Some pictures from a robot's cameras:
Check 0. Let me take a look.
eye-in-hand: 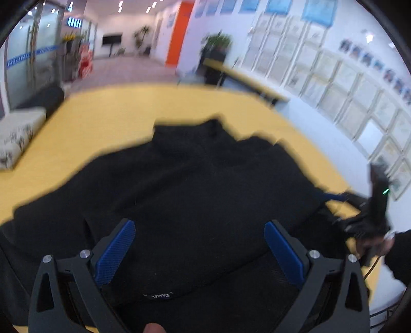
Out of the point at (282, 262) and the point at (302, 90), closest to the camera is the point at (282, 262).
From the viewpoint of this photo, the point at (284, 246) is 7.6 centimetres away.
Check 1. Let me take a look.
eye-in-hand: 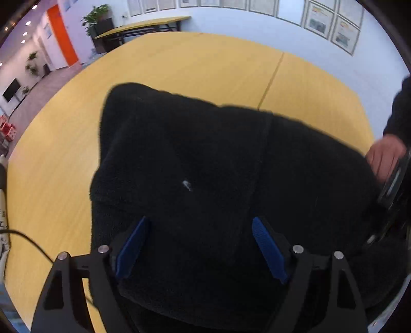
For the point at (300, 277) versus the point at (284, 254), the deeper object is the point at (284, 254).
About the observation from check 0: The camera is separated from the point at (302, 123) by 131.6 centimetres.
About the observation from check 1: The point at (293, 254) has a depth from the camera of 6.8 centimetres.
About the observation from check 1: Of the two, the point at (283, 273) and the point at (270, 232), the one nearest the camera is the point at (283, 273).
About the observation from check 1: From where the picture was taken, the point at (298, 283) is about 4.6 centimetres away.
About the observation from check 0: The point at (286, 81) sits 132.3 centimetres from the camera.
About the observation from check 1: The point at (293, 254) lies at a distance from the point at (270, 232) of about 2.8 centimetres.
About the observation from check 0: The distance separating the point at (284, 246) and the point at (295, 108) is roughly 175.0 centimetres.
